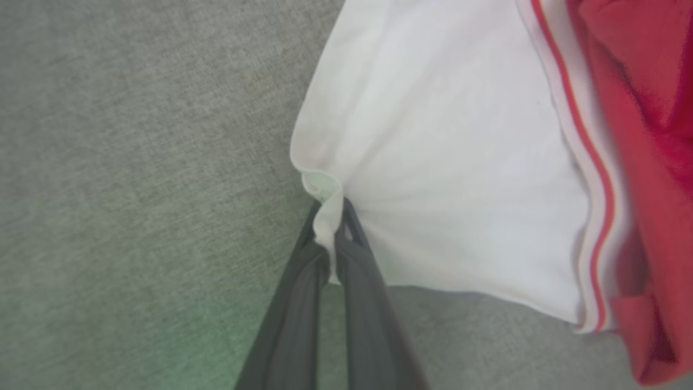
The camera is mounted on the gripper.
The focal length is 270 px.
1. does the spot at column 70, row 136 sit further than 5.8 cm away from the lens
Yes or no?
Yes.
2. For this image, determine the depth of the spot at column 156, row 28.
8.4 cm.
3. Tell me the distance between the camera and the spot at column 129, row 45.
8.4 cm.
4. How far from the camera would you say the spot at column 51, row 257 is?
8.2 cm.
